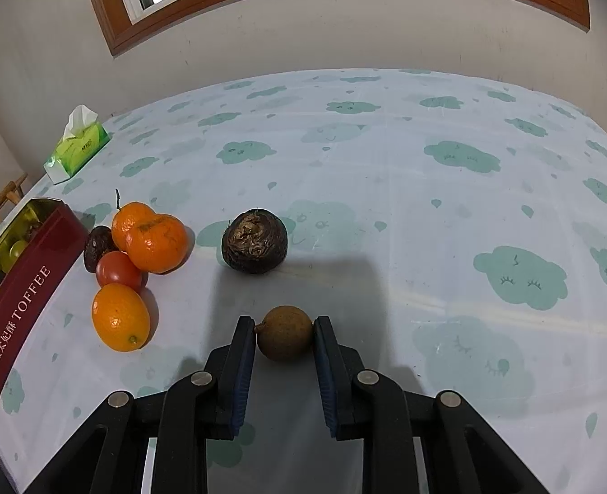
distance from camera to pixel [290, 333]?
4.3 inches

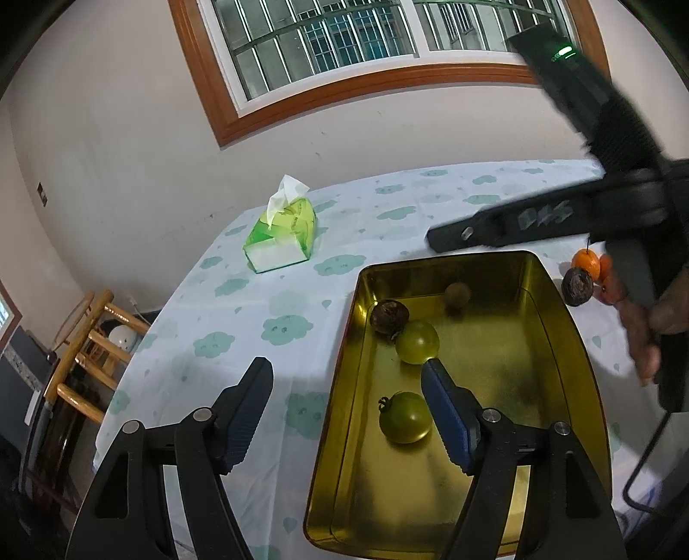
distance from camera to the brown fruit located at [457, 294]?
9.2 inches

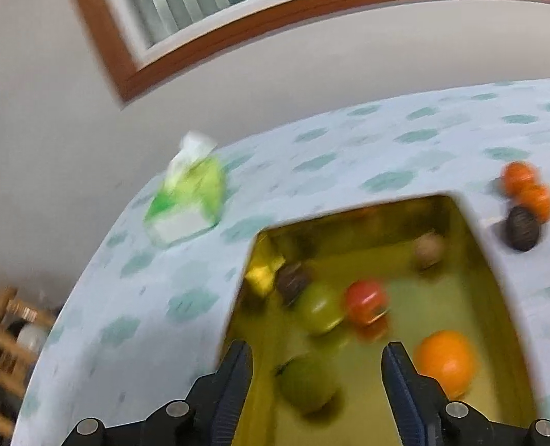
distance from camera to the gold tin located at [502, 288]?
5.6 inches

